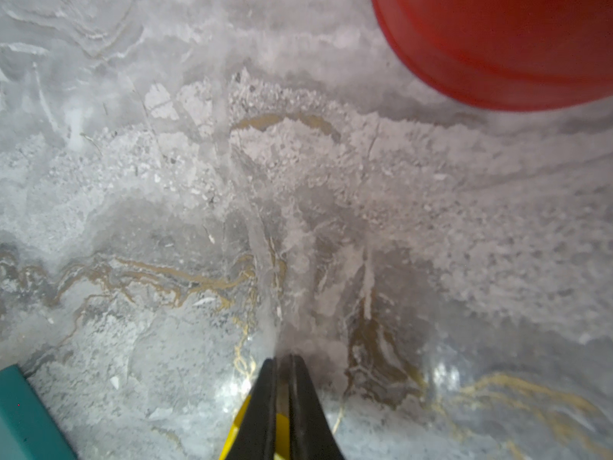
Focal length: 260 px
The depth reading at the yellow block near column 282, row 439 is 0.062 m.
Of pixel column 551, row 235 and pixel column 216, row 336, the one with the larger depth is pixel column 216, row 336.
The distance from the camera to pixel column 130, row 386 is 0.116 m.
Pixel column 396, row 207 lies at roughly 0.087 m from the camera.
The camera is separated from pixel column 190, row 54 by 0.094 m.
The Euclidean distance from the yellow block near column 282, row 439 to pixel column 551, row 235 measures 0.090 m.
